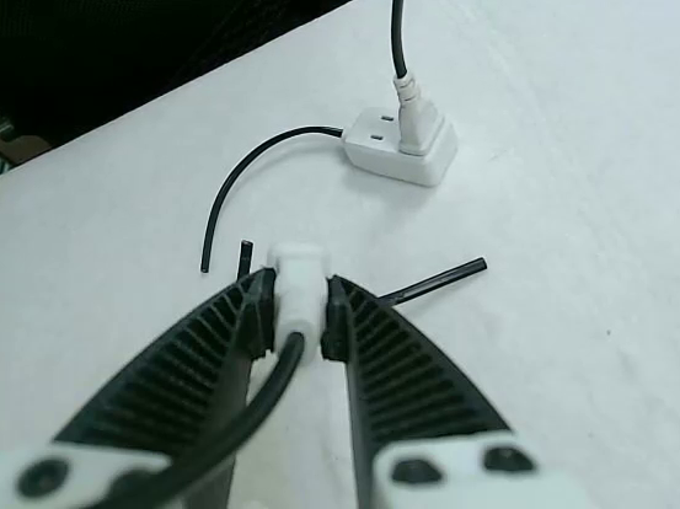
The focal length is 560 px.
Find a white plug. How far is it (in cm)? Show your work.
Pixel: (298, 269)
Opposite edges: (276, 303), (326, 303)
Apparent size = 326 - 276 = 50 px
Physical size: about 1.2 cm
Distance from the camera = focal length * physical size / apparent size = 560 * 1.2 / 50 = 13.4 cm
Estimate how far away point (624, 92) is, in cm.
24.4
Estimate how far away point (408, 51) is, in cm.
31.3
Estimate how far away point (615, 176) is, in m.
0.226
